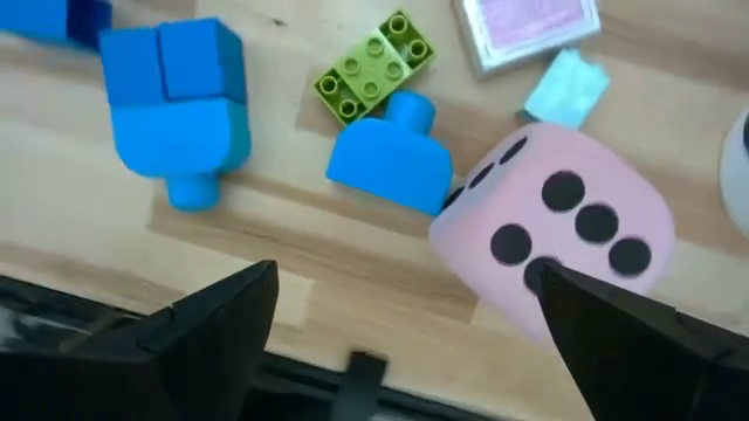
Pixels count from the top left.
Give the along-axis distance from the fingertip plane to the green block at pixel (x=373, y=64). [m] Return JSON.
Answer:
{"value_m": 0.122}
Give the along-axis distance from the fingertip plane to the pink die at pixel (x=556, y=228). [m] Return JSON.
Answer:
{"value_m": 0.043}
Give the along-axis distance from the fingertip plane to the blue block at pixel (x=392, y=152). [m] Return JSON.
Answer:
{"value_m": 0.101}
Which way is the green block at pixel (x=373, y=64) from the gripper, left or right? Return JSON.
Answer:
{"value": "left"}
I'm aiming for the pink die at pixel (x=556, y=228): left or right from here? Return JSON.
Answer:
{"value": "right"}
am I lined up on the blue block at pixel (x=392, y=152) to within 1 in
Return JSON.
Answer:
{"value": true}
